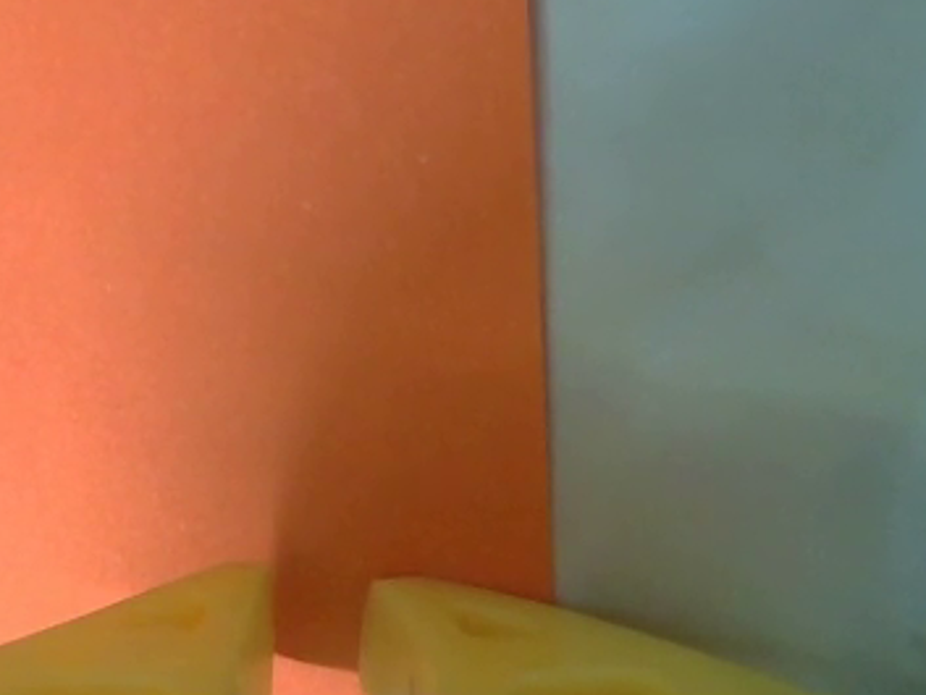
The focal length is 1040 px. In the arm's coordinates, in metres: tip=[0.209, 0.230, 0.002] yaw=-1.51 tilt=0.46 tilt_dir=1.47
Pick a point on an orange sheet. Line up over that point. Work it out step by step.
Orange sheet: pixel (100, 106)
Spot straight below the gripper: (343, 610)
Error right in the picture ≈ -0.018 m
Error up in the picture ≈ 0.046 m
Picture right, in the arm's axes = (cos(yaw), sin(yaw)) = (cos(-1.51), sin(-1.51)) = (0.061, -0.998)
Picture up, in the arm's axes = (-sin(yaw), cos(yaw)) = (0.998, 0.061)
Move = error right * picture right + error up * picture up = -0.018 * (0.061, -0.998) + 0.046 * (0.998, 0.061) = (0.045, 0.021) m
New position = tip + move = (0.209, 0.230) + (0.045, 0.021) = (0.254, 0.251) m
Distance to move = sqrt(0.045^2 + 0.021^2) = 0.050 m
Already lined up (within 0.02 m)? 0.050 >= 0.02, so no
